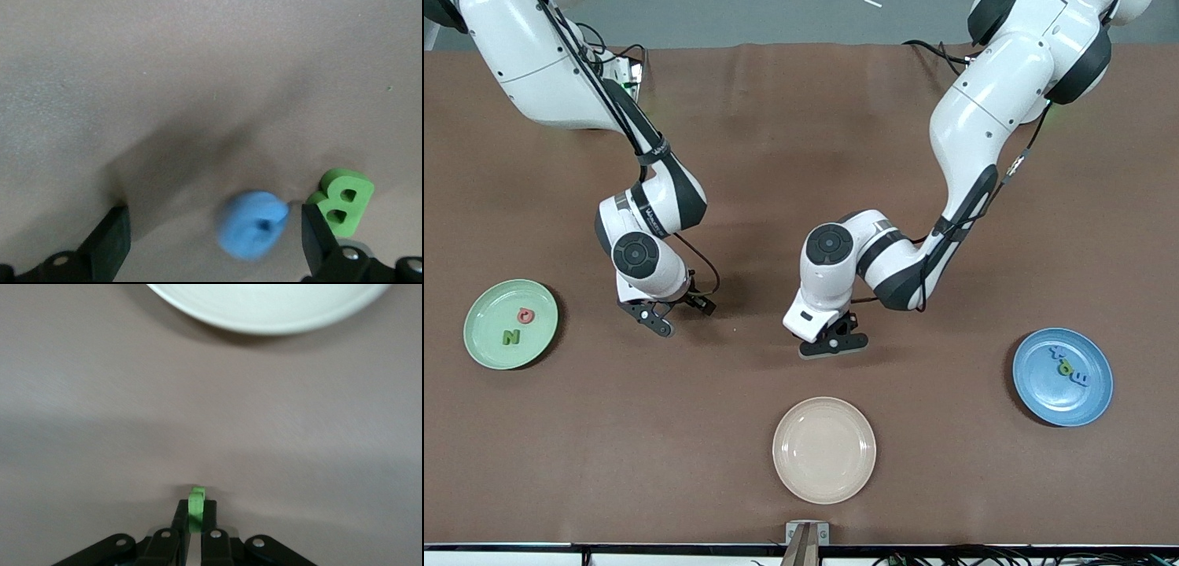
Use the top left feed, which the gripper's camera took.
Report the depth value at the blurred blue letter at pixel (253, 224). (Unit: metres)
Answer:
0.145 m
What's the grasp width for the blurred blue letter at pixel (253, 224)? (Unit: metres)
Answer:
0.028 m
